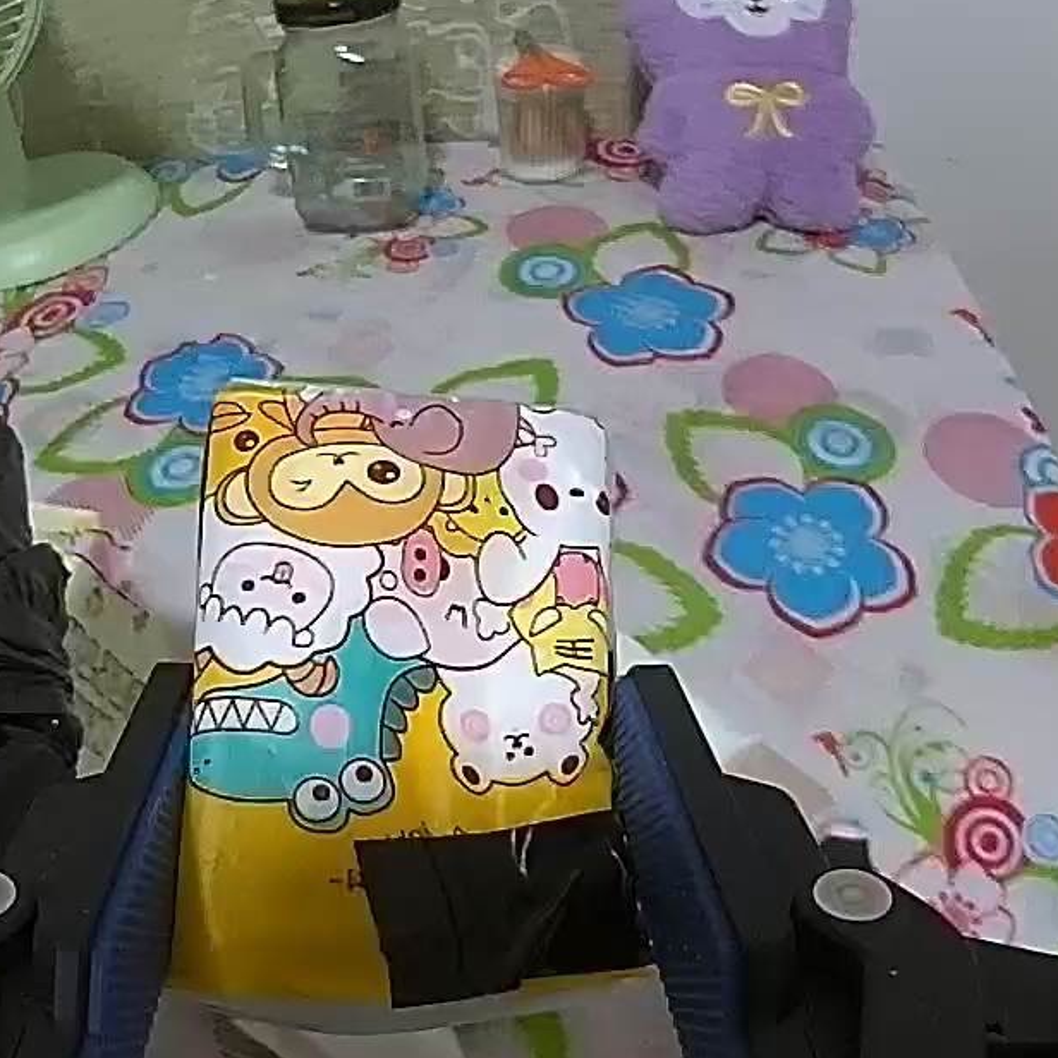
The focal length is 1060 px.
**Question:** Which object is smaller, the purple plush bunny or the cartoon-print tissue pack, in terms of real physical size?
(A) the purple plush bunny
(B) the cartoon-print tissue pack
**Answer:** (B) the cartoon-print tissue pack

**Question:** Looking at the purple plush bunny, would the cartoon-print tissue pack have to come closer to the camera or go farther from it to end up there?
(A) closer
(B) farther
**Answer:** (B) farther

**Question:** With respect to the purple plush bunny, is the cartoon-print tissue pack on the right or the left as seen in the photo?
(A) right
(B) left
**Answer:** (B) left

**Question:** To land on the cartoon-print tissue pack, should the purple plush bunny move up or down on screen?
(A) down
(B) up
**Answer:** (A) down

